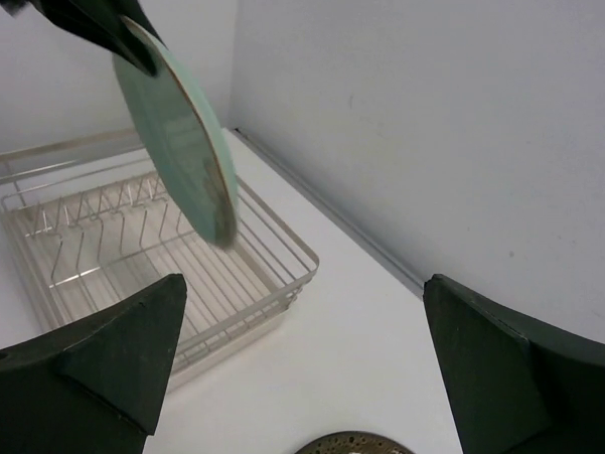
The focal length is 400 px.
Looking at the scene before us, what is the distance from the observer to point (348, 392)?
1.791 feet

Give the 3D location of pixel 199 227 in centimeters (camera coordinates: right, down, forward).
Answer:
(-9.5, 0.0, 36.9)

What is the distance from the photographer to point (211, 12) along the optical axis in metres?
0.878

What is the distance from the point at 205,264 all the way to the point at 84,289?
0.577ft

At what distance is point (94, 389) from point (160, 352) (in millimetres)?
38

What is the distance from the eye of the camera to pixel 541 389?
76 mm

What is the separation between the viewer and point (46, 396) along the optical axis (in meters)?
0.071

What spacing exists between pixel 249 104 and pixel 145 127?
0.658m

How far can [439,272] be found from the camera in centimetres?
73.2

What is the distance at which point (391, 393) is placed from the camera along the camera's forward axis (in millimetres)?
556

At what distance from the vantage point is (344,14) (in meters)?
0.702

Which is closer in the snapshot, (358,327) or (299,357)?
(299,357)

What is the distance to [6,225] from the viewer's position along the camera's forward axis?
2.021 feet

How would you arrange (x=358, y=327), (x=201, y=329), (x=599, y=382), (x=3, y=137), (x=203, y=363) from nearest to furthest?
(x=599, y=382), (x=203, y=363), (x=201, y=329), (x=358, y=327), (x=3, y=137)

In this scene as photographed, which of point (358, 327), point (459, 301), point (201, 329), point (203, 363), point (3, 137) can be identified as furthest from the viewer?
point (3, 137)

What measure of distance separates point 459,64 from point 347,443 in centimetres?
55.0

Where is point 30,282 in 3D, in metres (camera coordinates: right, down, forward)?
(-0.382, 0.078, 0.561)

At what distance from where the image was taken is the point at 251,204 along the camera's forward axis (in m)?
0.775

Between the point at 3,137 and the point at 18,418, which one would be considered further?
the point at 3,137

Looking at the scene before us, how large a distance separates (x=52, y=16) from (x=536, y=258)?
64.5cm

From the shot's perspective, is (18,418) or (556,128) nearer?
(18,418)

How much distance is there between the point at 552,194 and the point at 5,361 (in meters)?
0.628

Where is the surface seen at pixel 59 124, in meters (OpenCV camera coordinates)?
(-0.493, -0.209, 0.809)
